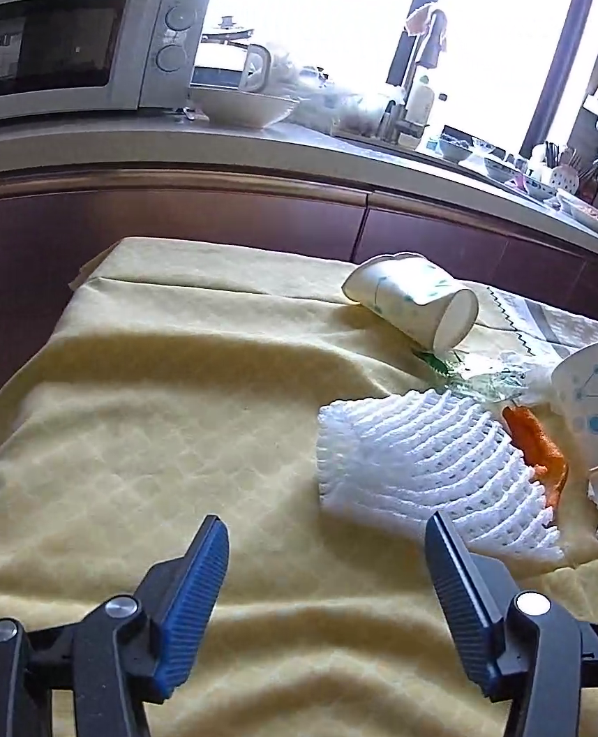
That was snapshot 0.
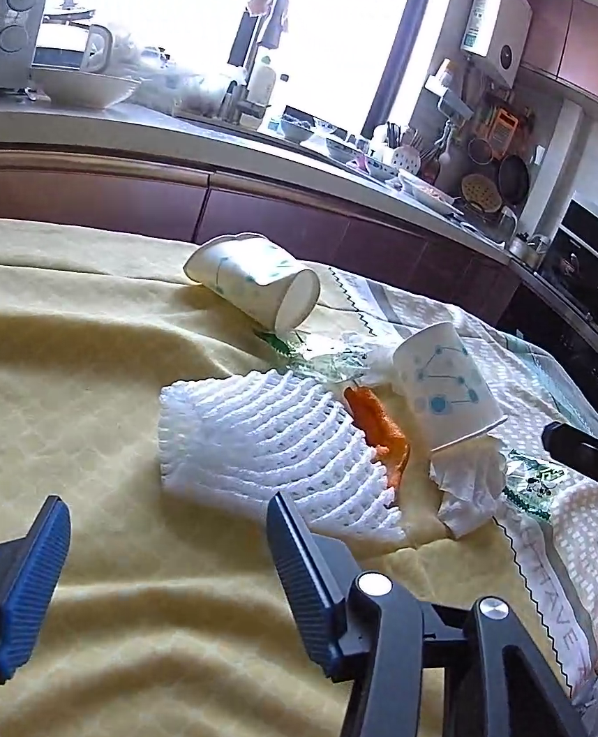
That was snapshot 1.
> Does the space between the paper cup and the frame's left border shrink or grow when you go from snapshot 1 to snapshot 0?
grow
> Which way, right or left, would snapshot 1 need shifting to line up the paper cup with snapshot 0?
right
